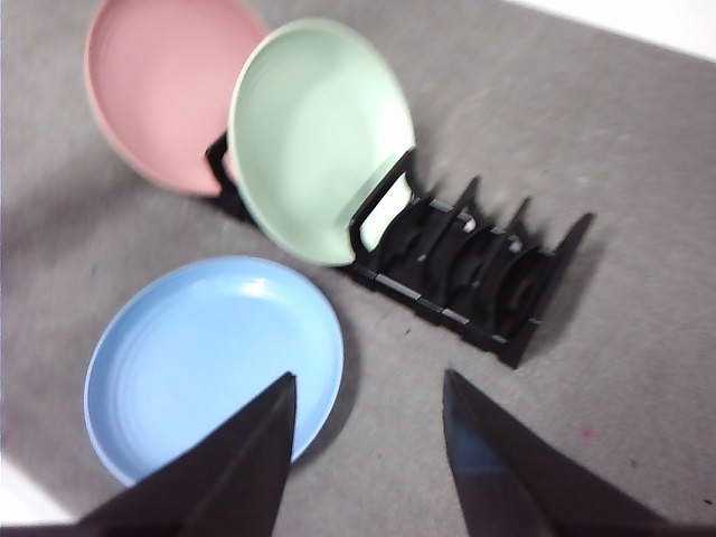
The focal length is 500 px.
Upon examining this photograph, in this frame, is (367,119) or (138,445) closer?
(138,445)

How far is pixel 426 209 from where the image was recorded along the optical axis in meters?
0.49

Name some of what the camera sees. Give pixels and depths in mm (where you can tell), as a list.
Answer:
- green plate (319,134): 458 mm
- pink plate (162,91): 481 mm
- blue plate (214,363): 422 mm
- rack (470,274)

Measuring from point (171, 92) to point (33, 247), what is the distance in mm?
205

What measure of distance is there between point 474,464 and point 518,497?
2.0 centimetres

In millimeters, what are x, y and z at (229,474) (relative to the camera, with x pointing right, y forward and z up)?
(-21, 79, -32)

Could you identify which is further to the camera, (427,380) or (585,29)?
(585,29)

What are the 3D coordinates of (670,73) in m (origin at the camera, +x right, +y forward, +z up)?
(0.376, 0.626, 0.240)

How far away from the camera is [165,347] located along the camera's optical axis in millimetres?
429

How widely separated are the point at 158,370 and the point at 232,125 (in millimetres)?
209

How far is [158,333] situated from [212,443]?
37.9 centimetres

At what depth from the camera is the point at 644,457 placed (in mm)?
377

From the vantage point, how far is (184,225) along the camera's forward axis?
510 millimetres

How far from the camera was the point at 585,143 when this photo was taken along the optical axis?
561mm

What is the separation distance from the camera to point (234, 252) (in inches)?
19.37

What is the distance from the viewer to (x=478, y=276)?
1.248 feet

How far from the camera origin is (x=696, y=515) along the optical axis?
0.35 meters
